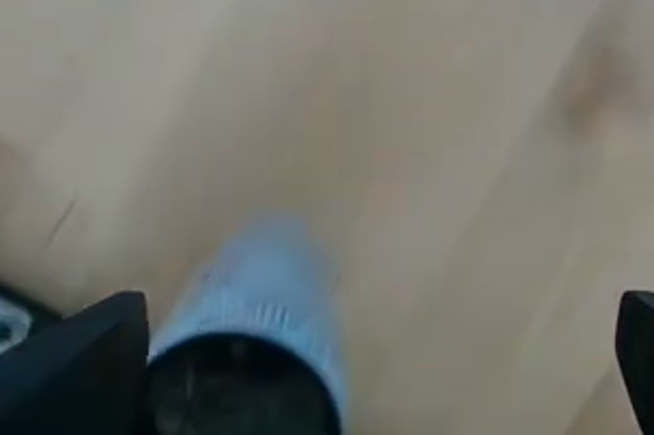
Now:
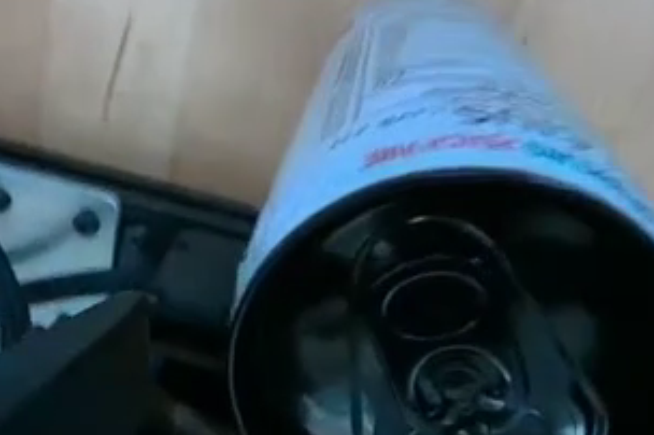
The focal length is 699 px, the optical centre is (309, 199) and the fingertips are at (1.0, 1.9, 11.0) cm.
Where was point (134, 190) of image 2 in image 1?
[43, 315]
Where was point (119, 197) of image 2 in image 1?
[32, 317]
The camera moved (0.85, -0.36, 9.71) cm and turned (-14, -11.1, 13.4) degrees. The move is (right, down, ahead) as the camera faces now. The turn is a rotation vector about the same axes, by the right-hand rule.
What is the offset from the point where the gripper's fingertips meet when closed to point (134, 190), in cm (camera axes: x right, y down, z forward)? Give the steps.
Same point in image 1: (43, 315)
Lens distortion: small
Without the rotation = (43, 315) rotated by (14, 11.1, -13.4) degrees = (204, 182)
Shift in x = 204 − 134 = 70 px
Pixels from centre = 204 − 309 = -105 px
Depth = (focal length × move right − pixels from centre × move ahead) ÷ shift = (699 × 0.85 − (-105) × 9.71) ÷ 70 = (594.15 − (-1019.55)) ÷ 70 = 1613.7 ÷ 70 = 23.1 cm
Right of the camera = (x − centre x) × depth ÷ focal length = (134 − 309) × 23.1 ÷ 699 = -5.8 cm
Down from the camera = (y − centre y) × depth ÷ focal length = (190 − 199) × 23.1 ÷ 699 = -0.3 cm
Offset = (right, down, depth) − fingertips = (-5.8, -0.3, 23.1) − (1.0, 1.9, 11.0) = (-6.8, -2.2, 12.1) cm
Between the fingers? no
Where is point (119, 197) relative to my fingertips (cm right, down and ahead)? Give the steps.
Same point in image 1: (32, 317)
Lens distortion: small
Without the rotation = (32, 317) rotated by (14, 11.1, -13.4) degrees = (195, 186)
Shift in x = 195 − 119 = 76 px
Pixels from centre = 195 − 309 = -114 px
Depth = (focal length × move right − pixels from centre × move ahead) ÷ shift = (699 × 0.85 − (-114) × 9.71) ÷ 76 = (594.15 − (-1106.94)) ÷ 76 = 1701.09 ÷ 76 = 22.4 cm
Right of the camera = (x − centre x) × depth ÷ focal length = (119 − 309) × 22.4 ÷ 699 = -6.1 cm
Down from the camera = (y − centre y) × depth ÷ focal length = (197 − 199) × 22.4 ÷ 699 = -0.1 cm
Offset = (right, down, depth) − fingertips = (-6.1, -0.1, 22.4) − (1.0, 1.9, 11.0) = (-7.1, -2.0, 11.4) cm
Between the fingers? no
